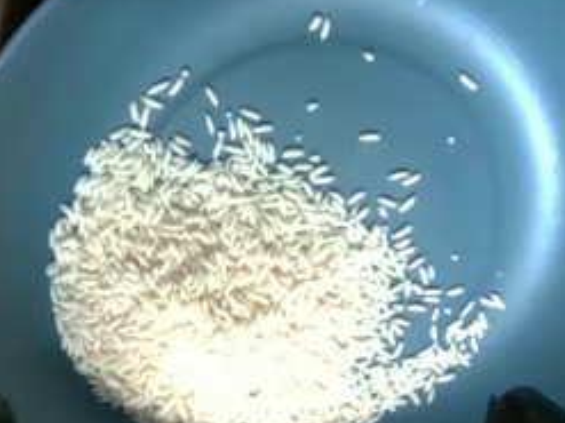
depth of the surface at <291, 328>
Measure in centimeters. Roughly is fine.
~24 centimeters.
How much distance separates the camera from the surface at <367, 323>? Measure in centimeters. Roughly is fine.
~24 centimeters.
what is distance of the surface at <28, 387> to the camera
Measure in centimeters. Roughly is fine.
~21 centimeters.
